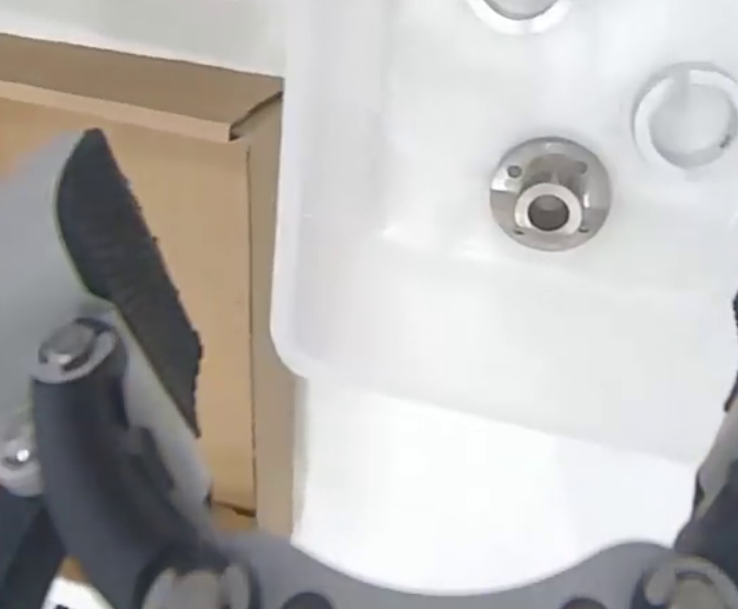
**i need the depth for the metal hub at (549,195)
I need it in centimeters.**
28.1 centimeters.

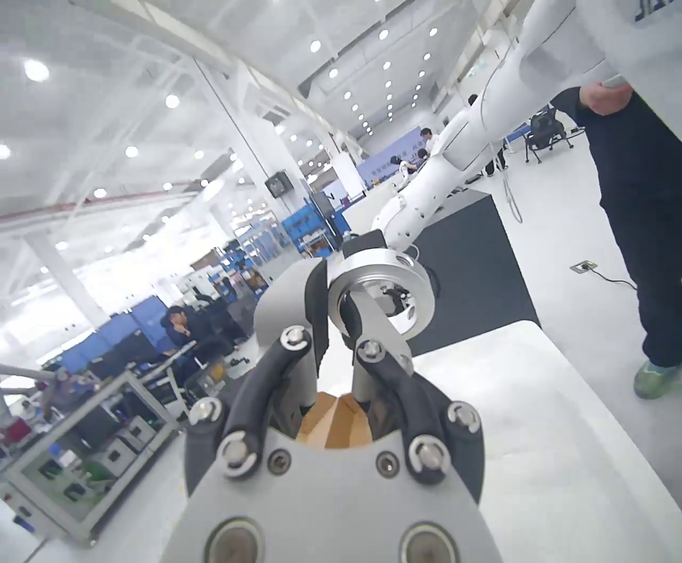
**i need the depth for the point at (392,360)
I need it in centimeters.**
8.4 centimeters.

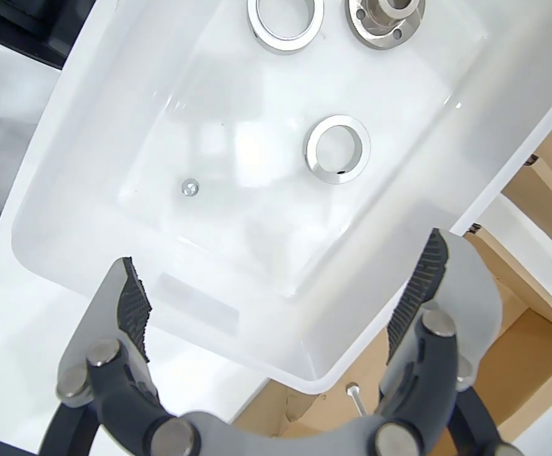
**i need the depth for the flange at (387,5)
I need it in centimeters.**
18.6 centimeters.

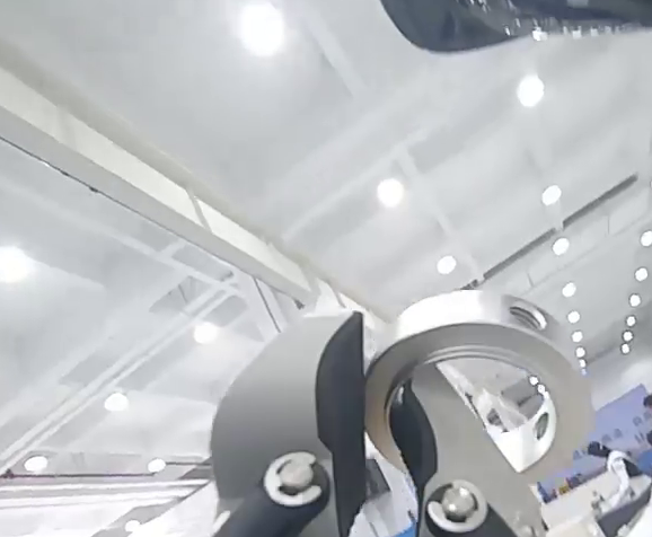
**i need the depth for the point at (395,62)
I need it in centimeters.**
510.3 centimeters.

